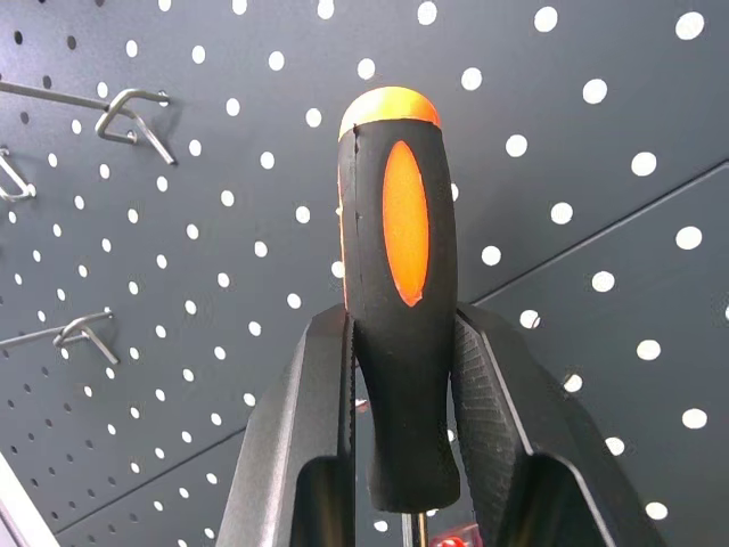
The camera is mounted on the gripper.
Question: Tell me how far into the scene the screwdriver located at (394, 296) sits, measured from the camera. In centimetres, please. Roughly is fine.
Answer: 8 centimetres

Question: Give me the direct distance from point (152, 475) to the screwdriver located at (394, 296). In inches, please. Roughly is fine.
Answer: 9 inches

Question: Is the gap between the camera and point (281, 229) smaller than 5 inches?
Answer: Nope

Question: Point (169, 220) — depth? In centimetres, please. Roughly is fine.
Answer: 19 centimetres

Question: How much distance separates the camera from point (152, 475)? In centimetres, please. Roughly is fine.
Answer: 24 centimetres

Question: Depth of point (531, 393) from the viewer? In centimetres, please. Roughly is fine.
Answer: 7 centimetres

